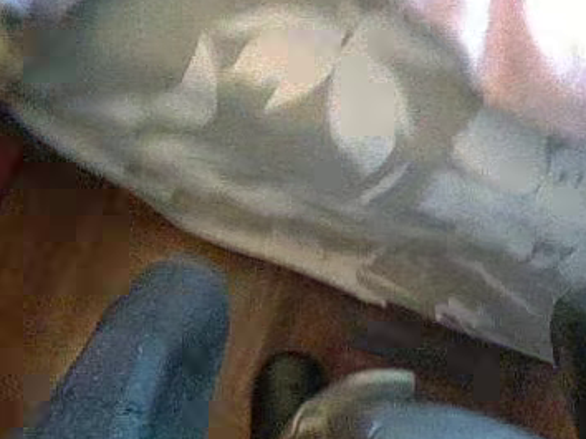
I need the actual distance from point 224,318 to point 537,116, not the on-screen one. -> about 13.7 cm
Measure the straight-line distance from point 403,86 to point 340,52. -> about 2.4 cm
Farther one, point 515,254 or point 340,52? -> point 515,254
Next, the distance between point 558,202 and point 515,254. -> about 4.7 cm
